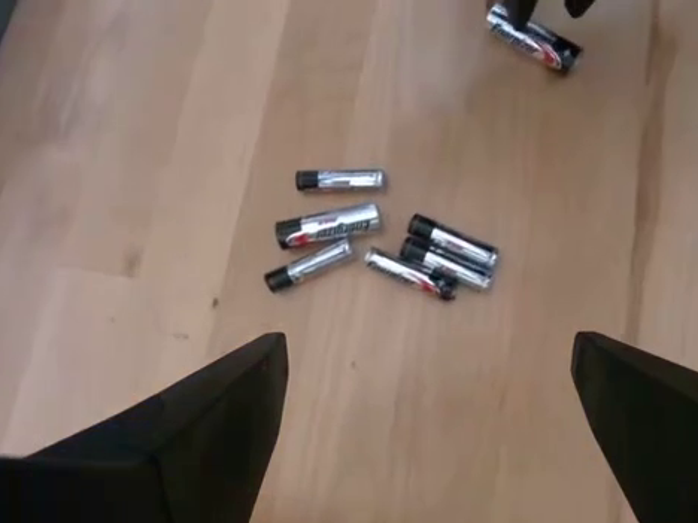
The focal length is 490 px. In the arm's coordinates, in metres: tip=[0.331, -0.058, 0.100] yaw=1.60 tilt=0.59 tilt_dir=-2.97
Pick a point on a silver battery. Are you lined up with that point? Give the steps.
Silver battery: at (287, 276)
Going straight down, the gripper lands at: (442, 373)
Error right in the image ≈ -0.070 m
Error up in the image ≈ 0.044 m
Image right, in the arm's axes = (cos(yaw), sin(yaw)) = (cos(1.60), sin(1.60)) = (-0.029, 1.000)
Image up, in the arm's axes = (-sin(yaw), cos(yaw)) = (-1.000, -0.029)
Move = error right * image right + error up * image up = -0.070 * (-0.029, 1.000) + 0.044 * (-1.000, -0.029) = (-0.042, -0.071) m
Goal = tip + move = (0.331, -0.058) + (-0.042, -0.071) = (0.289, -0.129) m
Distance to move = sqrt((-0.042)^2 + (-0.071)^2) = 0.082 m
Lined up (within 0.02 m)? 0.082 >= 0.02, so no
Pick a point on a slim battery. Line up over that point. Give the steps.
Slim battery: at (472, 251)
Going straight down, the gripper lands at: (442, 373)
Error right in the image ≈ 0.015 m
Error up in the image ≈ 0.053 m
Image right, in the arm's axes = (cos(yaw), sin(yaw)) = (cos(1.60), sin(1.60)) = (-0.029, 1.000)
Image up, in the arm's axes = (-sin(yaw), cos(yaw)) = (-1.000, -0.029)
Move = error right * image right + error up * image up = 0.015 * (-0.029, 1.000) + 0.053 * (-1.000, -0.029) = (-0.053, 0.013) m
Goal = tip + move = (0.331, -0.058) + (-0.053, 0.013) = (0.278, -0.045) m
Distance to move = sqrt((-0.053)^2 + 0.013^2) = 0.055 m
Already lined up (within 0.02 m)? 0.055 >= 0.02, so no
